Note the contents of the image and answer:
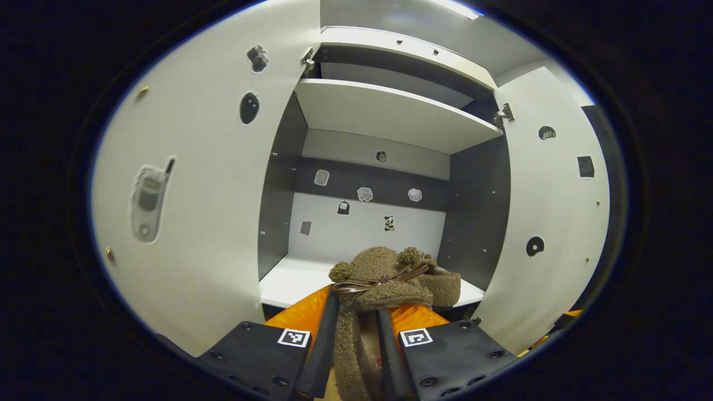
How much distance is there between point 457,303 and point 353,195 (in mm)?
448

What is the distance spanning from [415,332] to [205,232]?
0.183m

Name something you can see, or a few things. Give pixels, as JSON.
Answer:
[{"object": "brown fuzzy shoe", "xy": [379, 275]}]

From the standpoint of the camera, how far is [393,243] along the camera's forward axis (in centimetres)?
56.7

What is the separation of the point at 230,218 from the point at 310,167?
0.401 metres

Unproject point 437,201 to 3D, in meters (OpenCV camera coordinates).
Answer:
(0.284, -0.008, 0.576)

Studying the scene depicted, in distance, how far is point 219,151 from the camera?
0.409ft

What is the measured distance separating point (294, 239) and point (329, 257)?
0.131 meters

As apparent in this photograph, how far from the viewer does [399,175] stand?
56.3cm

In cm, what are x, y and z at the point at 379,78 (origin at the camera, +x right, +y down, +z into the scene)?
(7.2, -44.5, 42.8)

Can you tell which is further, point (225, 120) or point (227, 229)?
point (227, 229)

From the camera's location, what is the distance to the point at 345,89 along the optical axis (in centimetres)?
31.1

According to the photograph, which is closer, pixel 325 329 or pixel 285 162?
pixel 325 329

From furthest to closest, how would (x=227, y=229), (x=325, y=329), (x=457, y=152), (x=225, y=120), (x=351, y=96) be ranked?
(x=457, y=152) > (x=351, y=96) > (x=227, y=229) > (x=225, y=120) > (x=325, y=329)

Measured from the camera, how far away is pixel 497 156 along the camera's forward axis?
13.45 inches

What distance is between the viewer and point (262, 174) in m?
0.236

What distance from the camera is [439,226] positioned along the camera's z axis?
0.579 meters

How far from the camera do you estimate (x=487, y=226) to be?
1.192 ft
